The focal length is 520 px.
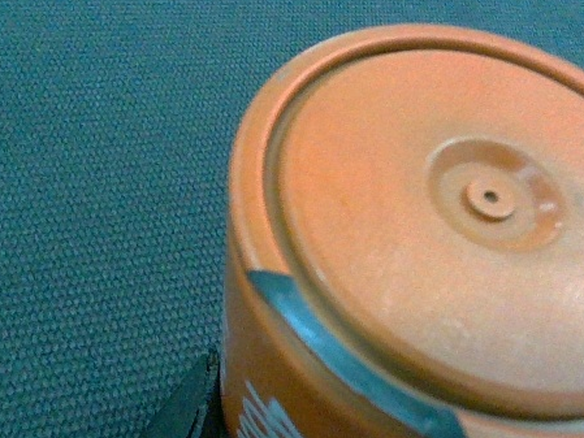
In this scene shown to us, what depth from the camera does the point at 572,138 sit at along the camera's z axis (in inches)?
2.51

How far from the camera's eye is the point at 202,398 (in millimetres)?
81

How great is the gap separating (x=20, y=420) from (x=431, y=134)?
0.10m

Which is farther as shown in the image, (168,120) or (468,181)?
(168,120)

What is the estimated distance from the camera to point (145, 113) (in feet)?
0.49

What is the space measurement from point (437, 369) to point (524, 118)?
3.3 cm

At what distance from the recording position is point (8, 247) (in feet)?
0.40

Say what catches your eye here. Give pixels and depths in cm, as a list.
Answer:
- orange cap [442,287]: 5.4 cm

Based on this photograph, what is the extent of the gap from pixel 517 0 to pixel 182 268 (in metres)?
0.19

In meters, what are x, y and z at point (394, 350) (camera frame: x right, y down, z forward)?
(0.010, 0.013, 0.050)

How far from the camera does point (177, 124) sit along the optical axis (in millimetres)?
151

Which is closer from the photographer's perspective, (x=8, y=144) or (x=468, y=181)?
(x=468, y=181)

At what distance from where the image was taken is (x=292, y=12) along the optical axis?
190mm

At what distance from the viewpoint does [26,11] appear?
166 millimetres

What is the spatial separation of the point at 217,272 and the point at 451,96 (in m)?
0.08

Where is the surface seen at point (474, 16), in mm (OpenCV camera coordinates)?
(73, -81, 212)

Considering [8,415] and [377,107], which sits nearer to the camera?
[377,107]

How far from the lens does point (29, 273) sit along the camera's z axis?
118 mm
